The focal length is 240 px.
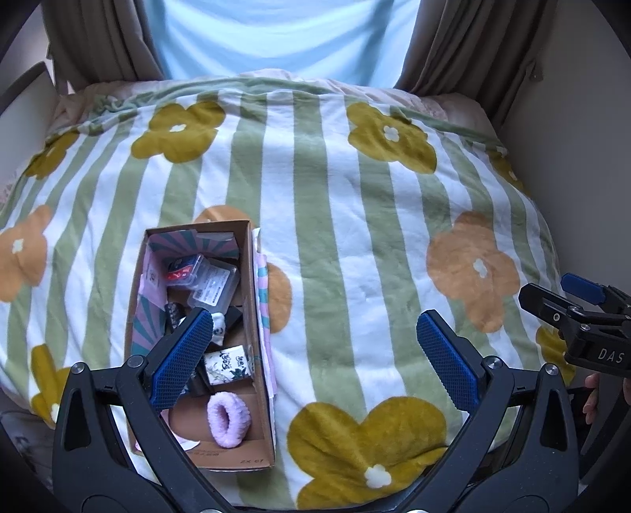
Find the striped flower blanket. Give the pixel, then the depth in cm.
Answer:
[355, 221], 46.8 cm

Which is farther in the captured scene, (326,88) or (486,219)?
(326,88)

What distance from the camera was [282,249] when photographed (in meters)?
0.423

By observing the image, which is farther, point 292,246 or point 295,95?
point 295,95

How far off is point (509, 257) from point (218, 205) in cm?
68.4

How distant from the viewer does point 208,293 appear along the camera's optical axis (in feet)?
1.071

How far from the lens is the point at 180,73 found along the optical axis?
739 millimetres

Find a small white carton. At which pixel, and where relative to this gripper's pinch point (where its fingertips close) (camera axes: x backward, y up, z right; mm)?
(227, 363), offset (-155, -131, -120)

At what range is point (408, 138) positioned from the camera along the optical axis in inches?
22.45

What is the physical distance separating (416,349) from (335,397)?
0.533 ft

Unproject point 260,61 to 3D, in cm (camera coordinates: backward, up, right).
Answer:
(-79.6, 75.8, -23.2)

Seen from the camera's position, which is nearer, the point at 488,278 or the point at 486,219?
the point at 488,278

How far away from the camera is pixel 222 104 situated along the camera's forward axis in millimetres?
547

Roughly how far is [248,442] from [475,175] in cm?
73.3

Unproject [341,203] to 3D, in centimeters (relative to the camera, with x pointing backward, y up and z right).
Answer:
(-48.1, 7.8, 5.2)

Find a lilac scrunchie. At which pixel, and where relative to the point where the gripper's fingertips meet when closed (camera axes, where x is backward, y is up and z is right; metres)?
(228, 419), offset (-0.103, -0.192, -0.111)

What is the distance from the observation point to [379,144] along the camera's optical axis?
0.553 m

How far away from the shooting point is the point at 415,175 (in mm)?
509

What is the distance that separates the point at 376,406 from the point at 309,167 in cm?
45.4

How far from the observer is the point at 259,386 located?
0.719ft

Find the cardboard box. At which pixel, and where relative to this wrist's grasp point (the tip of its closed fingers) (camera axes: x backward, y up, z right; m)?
(194,421), offset (-0.110, -0.218, -0.171)
